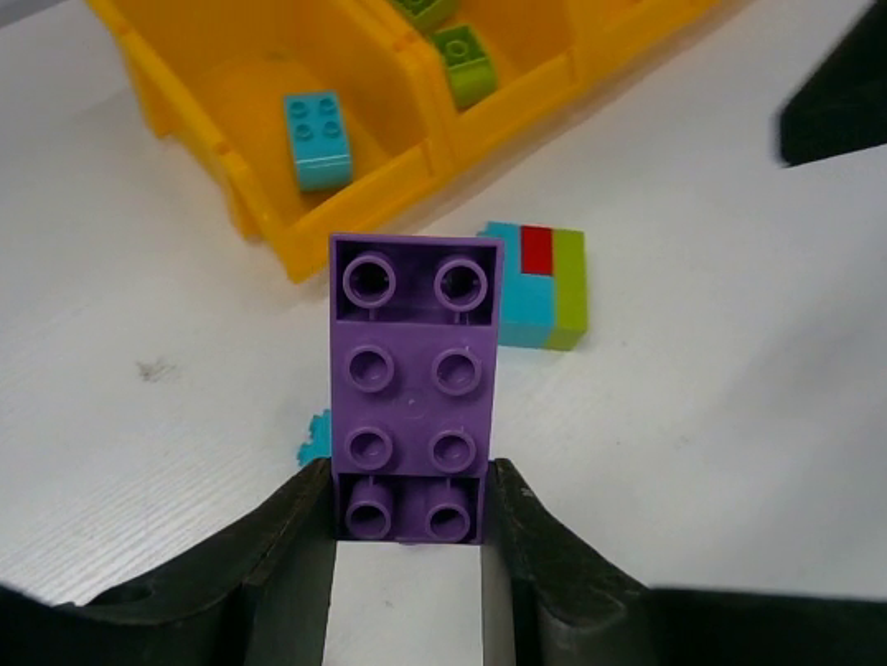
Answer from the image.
Side to side, the width of the purple two-by-four brick near [411, 366] is about 1.2 inches.
The maximum extent of the purple two-by-four brick near [411, 366] is roughly 2.4 inches.
From the viewpoint of this photo, the lime brick near [464, 63] is 16.0 inches away.
Between the teal brick near [319, 140] and the purple two-by-four brick near [411, 366], the distance is 11.3 inches.
